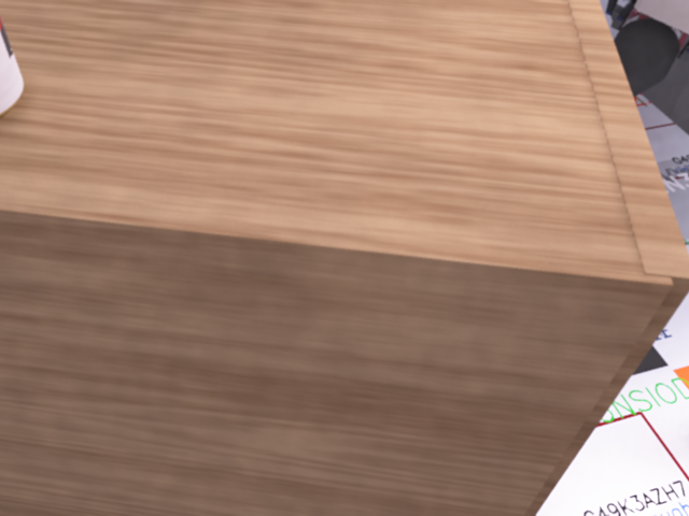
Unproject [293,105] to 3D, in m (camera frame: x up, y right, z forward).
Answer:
(0.066, -0.022, 0.281)

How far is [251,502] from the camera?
15.52 inches

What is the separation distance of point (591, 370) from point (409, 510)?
165 millimetres

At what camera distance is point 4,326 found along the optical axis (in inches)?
11.14

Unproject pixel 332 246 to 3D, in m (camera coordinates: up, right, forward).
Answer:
(0.004, -0.004, 0.224)

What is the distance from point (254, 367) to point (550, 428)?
0.134 meters

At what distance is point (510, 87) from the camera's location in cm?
29.8

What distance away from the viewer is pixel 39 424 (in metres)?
0.350

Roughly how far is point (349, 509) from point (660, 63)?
26.30 inches

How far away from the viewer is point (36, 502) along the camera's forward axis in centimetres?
44.0

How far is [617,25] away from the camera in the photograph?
82.5cm

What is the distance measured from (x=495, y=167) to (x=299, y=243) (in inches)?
3.46

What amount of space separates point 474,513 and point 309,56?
10.33 inches

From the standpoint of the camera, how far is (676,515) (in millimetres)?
511

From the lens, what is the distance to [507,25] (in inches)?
13.34

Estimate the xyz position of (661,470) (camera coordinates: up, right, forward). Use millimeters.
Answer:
(-171, 255, 536)

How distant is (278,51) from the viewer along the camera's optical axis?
31.2 cm
